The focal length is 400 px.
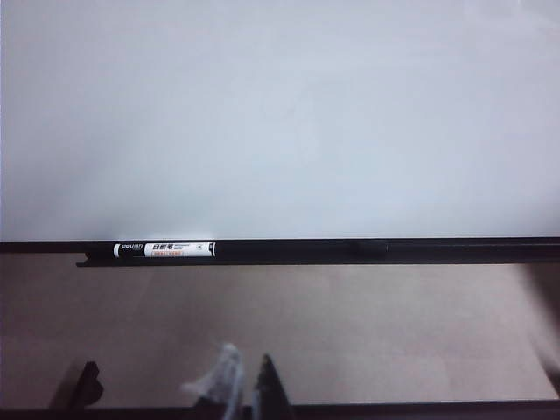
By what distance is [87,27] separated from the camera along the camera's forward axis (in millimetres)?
342

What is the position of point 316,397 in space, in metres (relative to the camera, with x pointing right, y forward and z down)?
(0.073, 1.010, 0.473)

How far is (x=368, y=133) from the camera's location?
0.370 metres

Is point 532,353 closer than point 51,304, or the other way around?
point 532,353

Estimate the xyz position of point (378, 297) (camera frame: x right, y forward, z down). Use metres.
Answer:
(0.295, 1.289, 0.282)

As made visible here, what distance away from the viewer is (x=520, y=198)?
0.404m

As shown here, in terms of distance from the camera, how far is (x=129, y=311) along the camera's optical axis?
47.54 inches

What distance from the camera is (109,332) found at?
1.140 meters

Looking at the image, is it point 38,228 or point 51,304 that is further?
point 51,304

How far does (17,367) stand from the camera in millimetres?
1033

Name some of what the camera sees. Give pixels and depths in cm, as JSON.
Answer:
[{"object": "white label", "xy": [164, 250], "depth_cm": 42.4}]

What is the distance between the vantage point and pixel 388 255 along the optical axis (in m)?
0.430

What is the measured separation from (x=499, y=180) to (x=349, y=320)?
2.957 ft

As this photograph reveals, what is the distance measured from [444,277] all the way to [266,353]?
0.656m

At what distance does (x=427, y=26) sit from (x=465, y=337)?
1.058 meters

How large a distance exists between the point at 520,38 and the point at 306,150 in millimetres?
196

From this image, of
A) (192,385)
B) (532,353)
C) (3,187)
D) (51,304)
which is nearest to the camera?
(3,187)

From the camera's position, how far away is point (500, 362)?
3.545ft
